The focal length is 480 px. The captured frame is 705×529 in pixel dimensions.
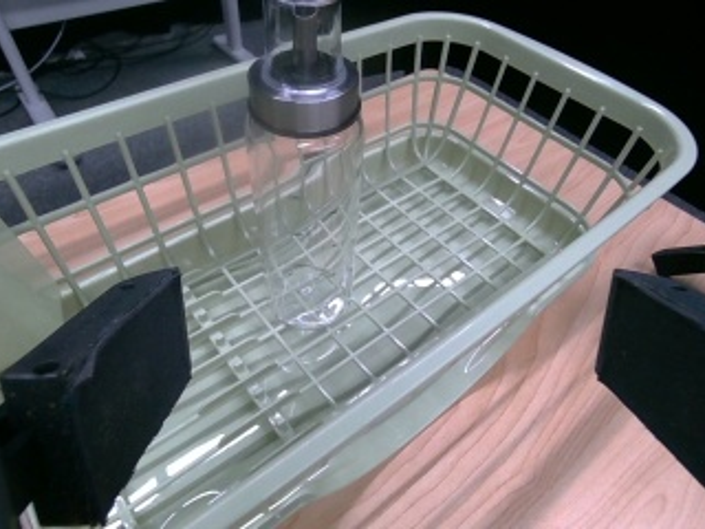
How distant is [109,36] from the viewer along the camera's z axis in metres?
1.909

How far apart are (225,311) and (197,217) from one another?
0.232 ft

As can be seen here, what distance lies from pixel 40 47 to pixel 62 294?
6.322 feet

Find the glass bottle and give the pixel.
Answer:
[305, 188]

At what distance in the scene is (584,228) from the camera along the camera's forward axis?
362mm

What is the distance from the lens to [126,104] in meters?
0.269

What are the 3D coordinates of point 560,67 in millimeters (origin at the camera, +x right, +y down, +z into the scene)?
(147, -140, 339)

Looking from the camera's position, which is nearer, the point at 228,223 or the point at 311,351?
the point at 311,351

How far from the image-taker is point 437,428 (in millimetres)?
316

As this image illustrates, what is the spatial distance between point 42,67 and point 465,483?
6.844ft

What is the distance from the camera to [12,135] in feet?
0.795

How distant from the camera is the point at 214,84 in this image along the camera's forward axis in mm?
296

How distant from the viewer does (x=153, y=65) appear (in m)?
1.816

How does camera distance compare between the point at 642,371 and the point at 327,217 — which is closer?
the point at 642,371

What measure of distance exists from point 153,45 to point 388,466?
208.2cm

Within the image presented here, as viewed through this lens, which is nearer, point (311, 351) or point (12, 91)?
point (311, 351)

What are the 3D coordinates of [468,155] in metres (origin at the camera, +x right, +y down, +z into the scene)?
(0.101, -0.096, 0.423)

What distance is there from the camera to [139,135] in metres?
1.521
